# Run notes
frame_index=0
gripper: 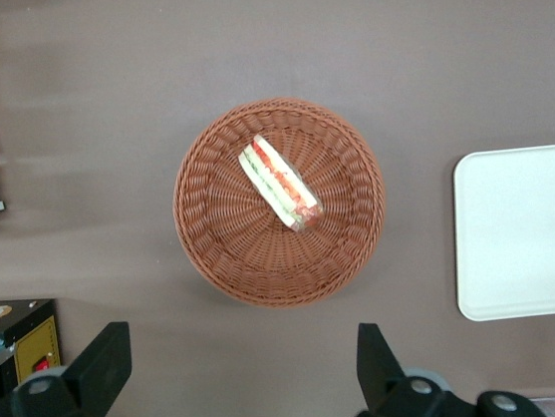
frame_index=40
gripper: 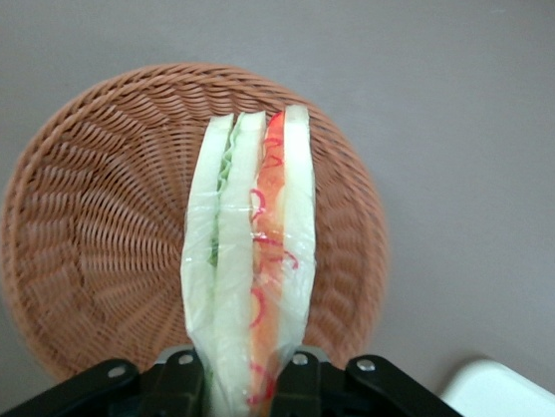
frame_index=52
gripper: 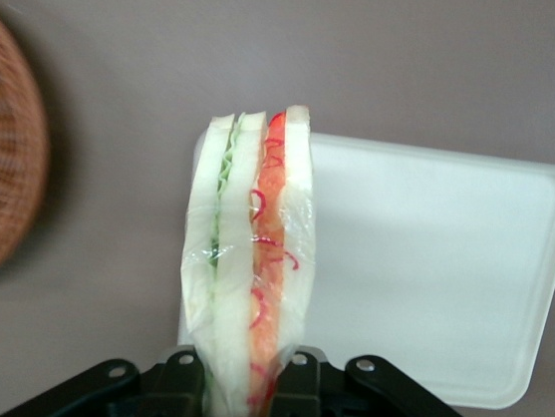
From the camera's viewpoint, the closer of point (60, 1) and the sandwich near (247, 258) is the sandwich near (247, 258).
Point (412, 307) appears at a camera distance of 15.9 inches.
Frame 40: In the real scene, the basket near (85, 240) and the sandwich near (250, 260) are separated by 10.2 inches, point to point.
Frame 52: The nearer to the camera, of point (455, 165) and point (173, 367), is point (173, 367).
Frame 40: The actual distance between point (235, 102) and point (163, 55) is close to 3.3 inches.
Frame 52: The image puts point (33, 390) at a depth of 16.3 inches.
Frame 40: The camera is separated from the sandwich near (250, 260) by 4.8 inches.
